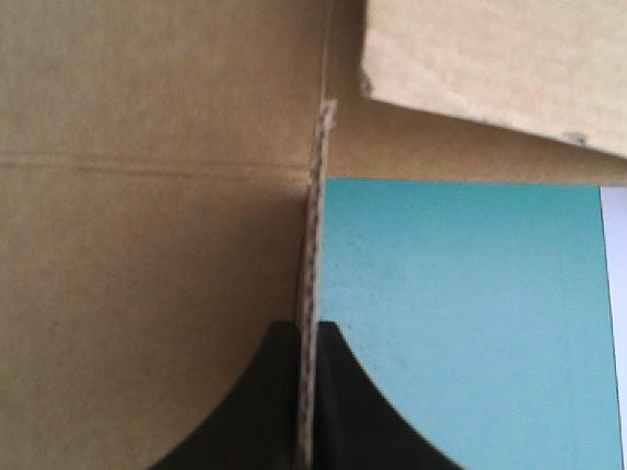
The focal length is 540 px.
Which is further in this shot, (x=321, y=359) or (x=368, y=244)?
(x=368, y=244)

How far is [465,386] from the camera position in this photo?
403 millimetres

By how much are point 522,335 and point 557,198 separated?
118mm

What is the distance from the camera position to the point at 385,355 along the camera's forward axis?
37.8 centimetres

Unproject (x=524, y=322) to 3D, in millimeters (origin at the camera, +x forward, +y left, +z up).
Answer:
(431, -164, -68)

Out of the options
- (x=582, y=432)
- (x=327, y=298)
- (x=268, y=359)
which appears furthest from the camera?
(x=582, y=432)

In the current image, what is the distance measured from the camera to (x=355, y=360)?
3.88 inches

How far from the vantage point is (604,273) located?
47.2 centimetres

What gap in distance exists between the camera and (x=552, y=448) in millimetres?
429

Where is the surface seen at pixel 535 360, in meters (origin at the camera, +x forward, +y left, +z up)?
(0.433, -0.173, -0.097)

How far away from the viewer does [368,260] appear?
14.94 inches

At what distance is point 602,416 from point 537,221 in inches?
6.55

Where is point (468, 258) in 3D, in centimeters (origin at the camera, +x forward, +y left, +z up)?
(41.7, -11.8, -1.8)

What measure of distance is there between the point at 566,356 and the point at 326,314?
0.711ft

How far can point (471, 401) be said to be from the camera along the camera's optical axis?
1.324ft

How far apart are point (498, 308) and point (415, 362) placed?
8.5 centimetres

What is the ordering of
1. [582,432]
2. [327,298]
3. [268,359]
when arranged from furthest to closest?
[582,432], [327,298], [268,359]

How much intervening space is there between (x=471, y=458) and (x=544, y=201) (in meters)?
0.21

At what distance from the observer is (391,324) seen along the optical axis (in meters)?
0.38

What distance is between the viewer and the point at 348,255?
1.224 ft

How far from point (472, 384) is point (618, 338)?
0.13 m

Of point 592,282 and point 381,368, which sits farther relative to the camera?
point 592,282
